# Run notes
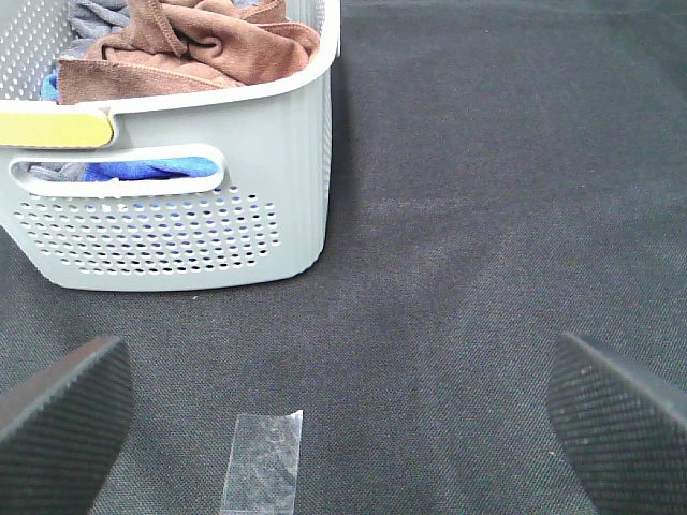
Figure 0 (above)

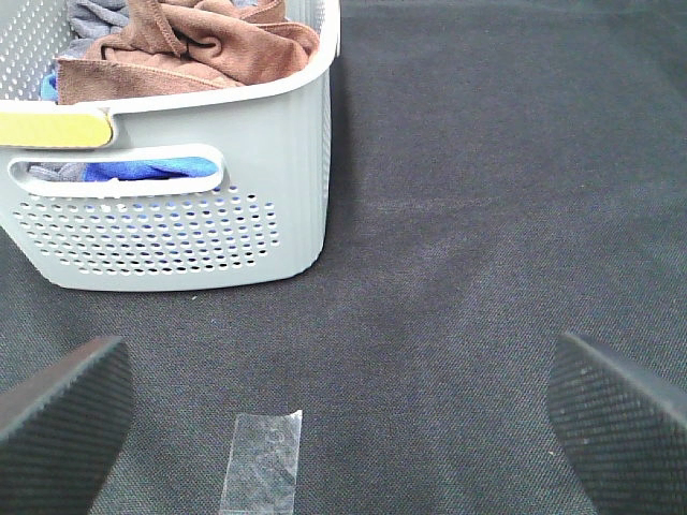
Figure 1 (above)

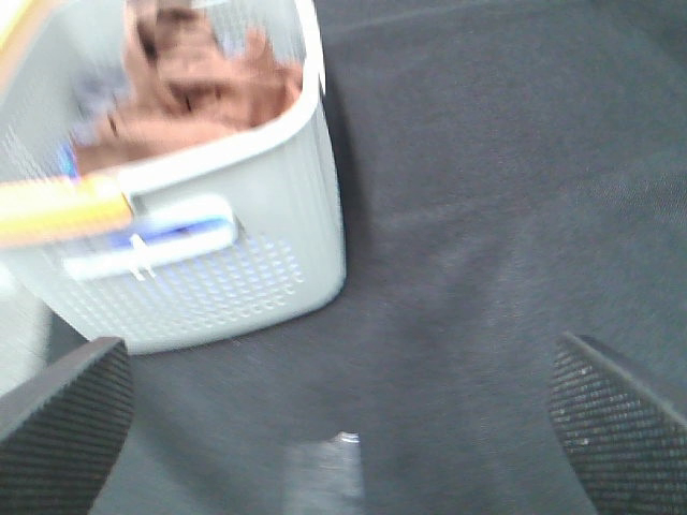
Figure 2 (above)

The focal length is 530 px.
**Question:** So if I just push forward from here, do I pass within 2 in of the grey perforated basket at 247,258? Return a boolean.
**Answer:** false

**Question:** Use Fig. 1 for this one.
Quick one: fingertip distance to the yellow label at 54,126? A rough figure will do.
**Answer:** About 9 in.

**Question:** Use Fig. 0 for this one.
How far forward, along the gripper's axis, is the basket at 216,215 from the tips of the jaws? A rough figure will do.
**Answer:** 9 in in the pointing direction.

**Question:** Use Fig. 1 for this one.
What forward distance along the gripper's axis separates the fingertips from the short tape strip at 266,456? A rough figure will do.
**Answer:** 7 in from the fingertips.

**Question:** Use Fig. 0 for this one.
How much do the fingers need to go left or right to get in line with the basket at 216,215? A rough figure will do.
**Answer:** 3 in to the left, approximately.

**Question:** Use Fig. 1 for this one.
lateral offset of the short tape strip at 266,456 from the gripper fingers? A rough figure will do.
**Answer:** Approximately 2 in to the left.

